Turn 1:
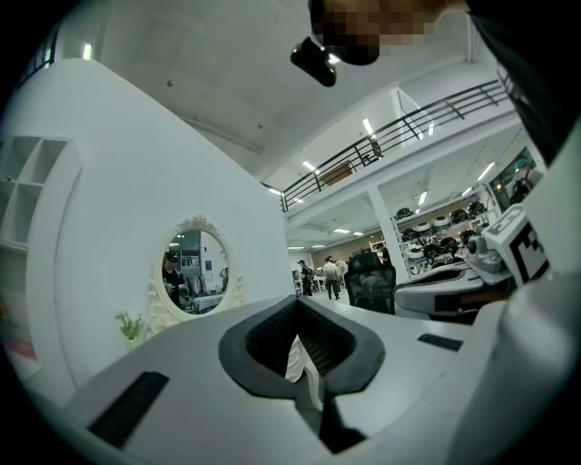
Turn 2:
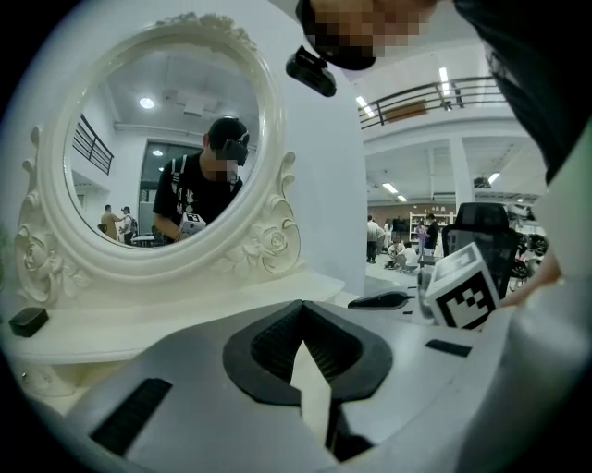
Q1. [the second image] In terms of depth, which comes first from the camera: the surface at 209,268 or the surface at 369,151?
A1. the surface at 209,268

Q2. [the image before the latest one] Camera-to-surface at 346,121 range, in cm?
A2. about 356 cm

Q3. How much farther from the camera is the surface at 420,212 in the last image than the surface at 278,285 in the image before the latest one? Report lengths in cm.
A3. 233 cm

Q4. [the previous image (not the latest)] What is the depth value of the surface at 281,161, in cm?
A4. about 481 cm

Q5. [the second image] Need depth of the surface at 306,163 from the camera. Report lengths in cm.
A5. about 39 cm

